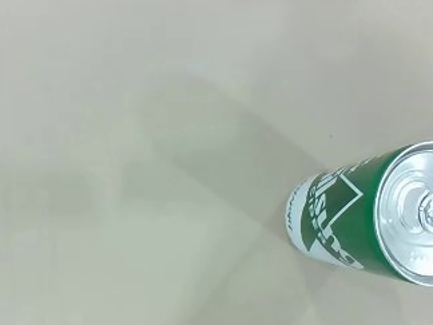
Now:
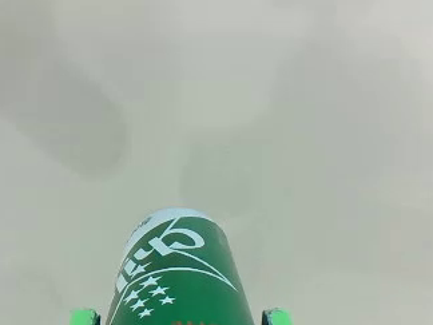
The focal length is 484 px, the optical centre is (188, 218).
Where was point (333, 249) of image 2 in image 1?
[132, 181]
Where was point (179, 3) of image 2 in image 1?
out of view
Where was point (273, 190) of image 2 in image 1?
[35, 148]
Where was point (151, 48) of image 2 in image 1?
out of view
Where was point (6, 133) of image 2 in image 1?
out of view
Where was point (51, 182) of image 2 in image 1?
out of view
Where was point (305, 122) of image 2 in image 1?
[45, 62]
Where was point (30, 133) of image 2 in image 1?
out of view
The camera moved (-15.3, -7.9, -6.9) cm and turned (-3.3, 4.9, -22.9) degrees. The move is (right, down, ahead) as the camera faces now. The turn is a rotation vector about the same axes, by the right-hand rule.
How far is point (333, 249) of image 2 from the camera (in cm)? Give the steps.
In image 1: (132, 181)
Lens distortion: too large to triangulate
Depth by eye ≈ 35.6 cm
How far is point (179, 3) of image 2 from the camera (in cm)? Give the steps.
In image 1: out of view, so can't triangulate
Depth by eye ≈ 33.6 cm
